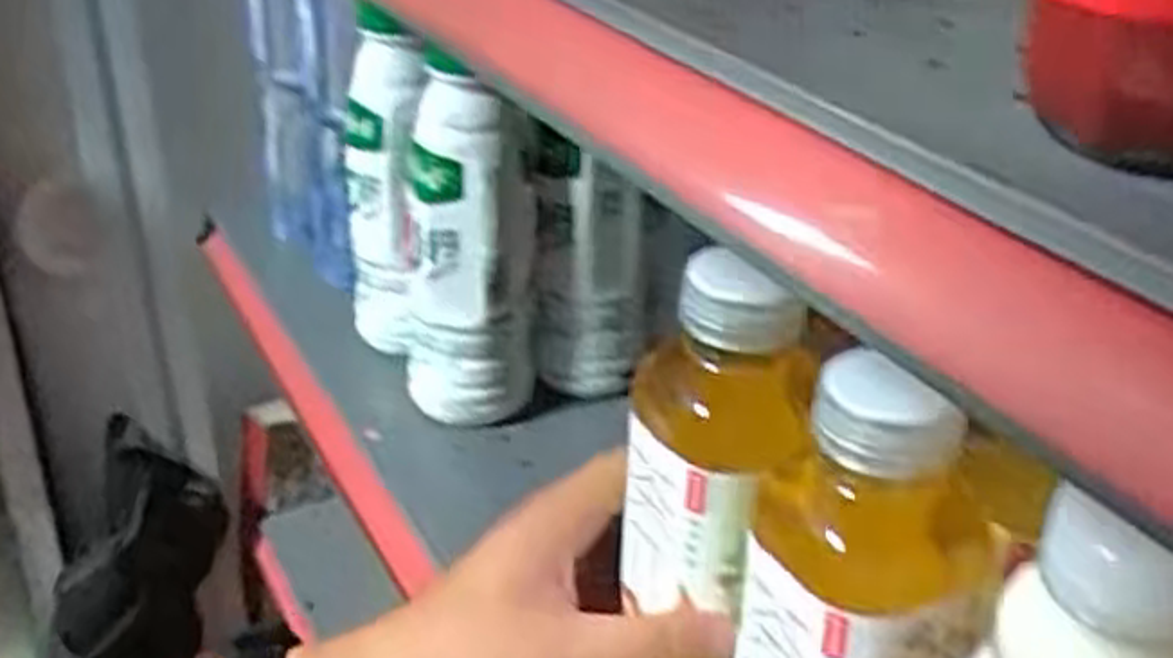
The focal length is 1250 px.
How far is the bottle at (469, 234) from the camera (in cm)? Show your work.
Endpoints: (457, 60), (454, 425)
Physical size ≈ 18.1 cm
Size in pixels = √((457 - 454)² + (425 - 60)²) = 365 px
Distance = focal length · physical size / size in pixels = 1250 · 18.1 / 365 = 62.0 cm
